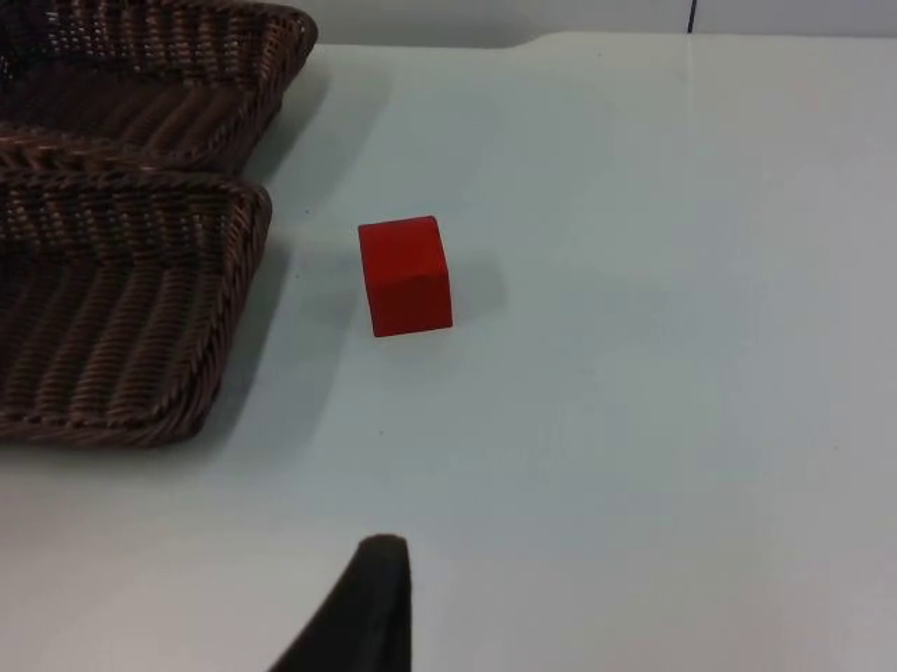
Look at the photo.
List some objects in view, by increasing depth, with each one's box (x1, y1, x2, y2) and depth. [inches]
1. red cube: [359, 217, 453, 337]; 18.8 in
2. brown wicker basket: [0, 171, 271, 445]; 21.1 in
3. brown wicker basket: [0, 0, 317, 172]; 27.2 in

